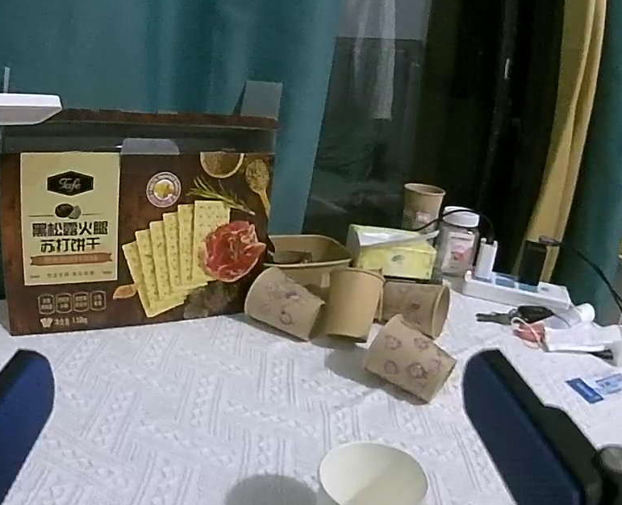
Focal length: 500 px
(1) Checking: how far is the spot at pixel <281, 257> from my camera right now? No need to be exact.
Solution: 77cm.
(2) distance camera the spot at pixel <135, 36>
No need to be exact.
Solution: 56cm.
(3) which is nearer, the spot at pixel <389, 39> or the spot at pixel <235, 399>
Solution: The spot at pixel <235, 399>.
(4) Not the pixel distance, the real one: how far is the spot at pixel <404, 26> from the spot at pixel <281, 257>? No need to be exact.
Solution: 102cm.
